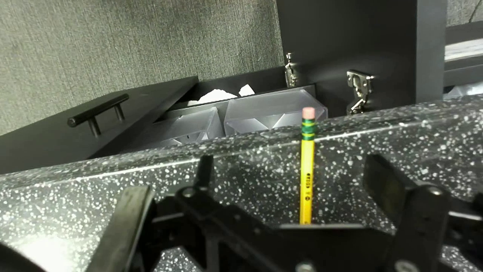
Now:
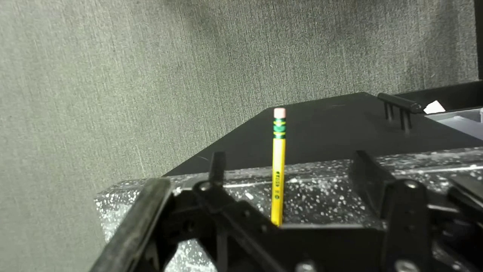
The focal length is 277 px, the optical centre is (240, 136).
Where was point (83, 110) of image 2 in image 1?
out of view
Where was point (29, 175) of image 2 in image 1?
out of view
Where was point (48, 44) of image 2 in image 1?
out of view
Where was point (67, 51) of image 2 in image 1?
out of view
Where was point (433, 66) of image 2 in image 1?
[258, 50]
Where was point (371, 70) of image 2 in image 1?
[209, 54]
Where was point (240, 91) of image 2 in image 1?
[87, 74]
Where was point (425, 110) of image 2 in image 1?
[240, 93]
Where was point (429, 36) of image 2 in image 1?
[253, 23]
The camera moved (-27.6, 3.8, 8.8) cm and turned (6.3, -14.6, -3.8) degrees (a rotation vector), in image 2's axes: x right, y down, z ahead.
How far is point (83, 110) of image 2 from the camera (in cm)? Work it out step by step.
Same point in image 1: out of view, so can't triangulate
Depth ≈ 131.0 cm
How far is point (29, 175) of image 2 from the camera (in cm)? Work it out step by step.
Same point in image 1: out of view, so can't triangulate
Depth ≈ 150.0 cm
